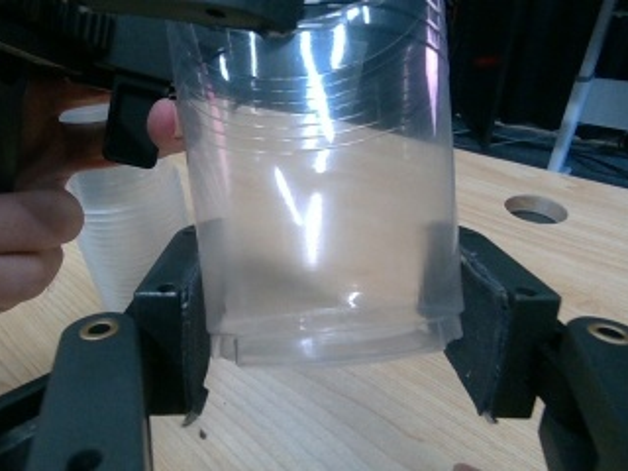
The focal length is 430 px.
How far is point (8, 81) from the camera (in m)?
0.12
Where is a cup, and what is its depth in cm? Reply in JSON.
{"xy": [318, 187], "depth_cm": 7.5}
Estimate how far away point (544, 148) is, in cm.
180.0
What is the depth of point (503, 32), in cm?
142.5
